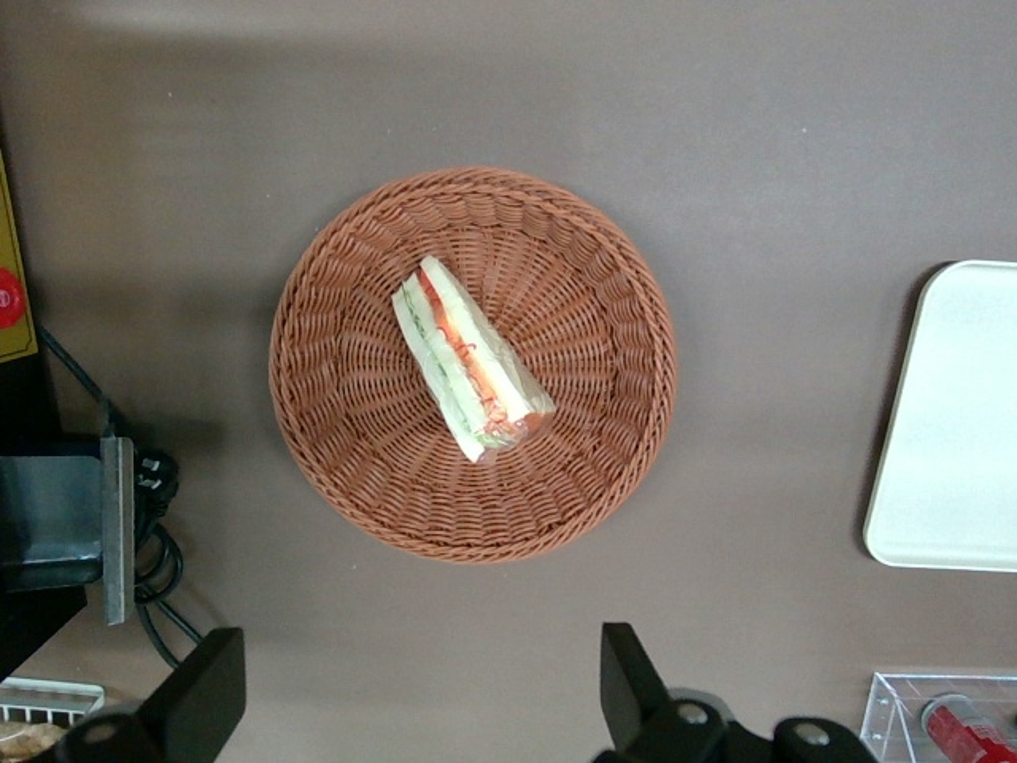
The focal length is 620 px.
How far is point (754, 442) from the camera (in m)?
0.519
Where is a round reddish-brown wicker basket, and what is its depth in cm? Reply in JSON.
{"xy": [588, 461], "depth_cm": 49.5}
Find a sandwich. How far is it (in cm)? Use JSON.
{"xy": [472, 360], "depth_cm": 39.2}
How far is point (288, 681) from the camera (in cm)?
58.1
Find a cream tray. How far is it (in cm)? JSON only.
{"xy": [962, 414], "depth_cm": 51.1}
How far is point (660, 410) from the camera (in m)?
0.448
